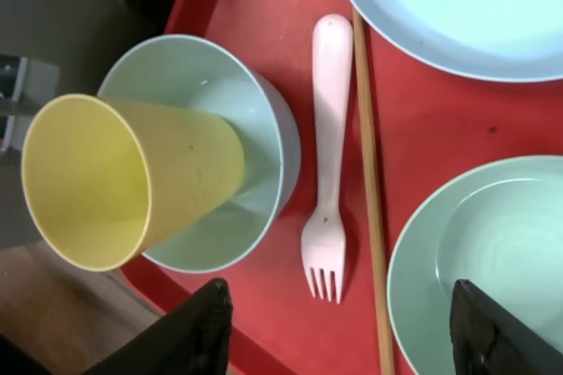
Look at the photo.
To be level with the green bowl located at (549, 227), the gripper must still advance 86 mm.
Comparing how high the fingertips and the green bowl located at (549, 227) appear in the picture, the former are lower.
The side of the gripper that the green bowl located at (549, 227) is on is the right.
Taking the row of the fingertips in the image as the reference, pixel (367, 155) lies above it.
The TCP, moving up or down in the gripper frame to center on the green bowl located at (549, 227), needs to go 40 mm down.
